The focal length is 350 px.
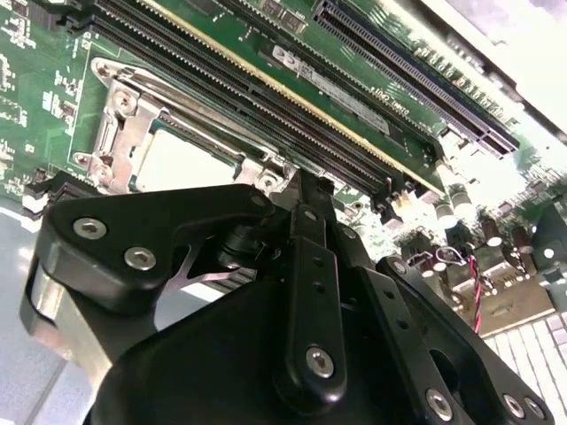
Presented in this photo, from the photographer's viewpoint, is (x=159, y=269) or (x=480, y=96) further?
(x=480, y=96)

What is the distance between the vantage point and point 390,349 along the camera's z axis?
0.241 ft

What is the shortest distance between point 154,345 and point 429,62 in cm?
12.0

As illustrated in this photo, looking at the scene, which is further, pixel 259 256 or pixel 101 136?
pixel 101 136

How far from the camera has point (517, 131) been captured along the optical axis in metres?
0.134

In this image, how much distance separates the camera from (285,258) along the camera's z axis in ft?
0.311

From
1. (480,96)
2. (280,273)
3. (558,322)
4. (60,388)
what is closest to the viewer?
(280,273)

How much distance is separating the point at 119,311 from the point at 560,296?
0.175 m

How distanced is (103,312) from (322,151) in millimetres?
107

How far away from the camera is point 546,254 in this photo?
16.1cm

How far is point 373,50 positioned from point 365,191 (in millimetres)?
64

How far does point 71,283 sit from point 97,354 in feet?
0.050

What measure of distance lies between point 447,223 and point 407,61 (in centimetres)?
8.1

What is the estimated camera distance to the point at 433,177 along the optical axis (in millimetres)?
122

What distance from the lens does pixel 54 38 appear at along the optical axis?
133mm

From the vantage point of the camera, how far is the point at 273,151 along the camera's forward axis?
0.156m

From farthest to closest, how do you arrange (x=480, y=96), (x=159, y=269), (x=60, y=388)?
1. (x=60, y=388)
2. (x=480, y=96)
3. (x=159, y=269)

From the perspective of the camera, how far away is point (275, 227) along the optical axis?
0.114 meters

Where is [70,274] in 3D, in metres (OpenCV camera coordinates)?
(-0.042, 0.012, 0.068)

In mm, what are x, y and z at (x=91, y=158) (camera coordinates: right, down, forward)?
(-92, -25, 167)

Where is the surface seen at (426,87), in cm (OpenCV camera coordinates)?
(4.8, -4.1, 11.7)

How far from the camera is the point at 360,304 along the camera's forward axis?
9.2 cm

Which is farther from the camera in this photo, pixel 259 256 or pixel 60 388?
pixel 60 388
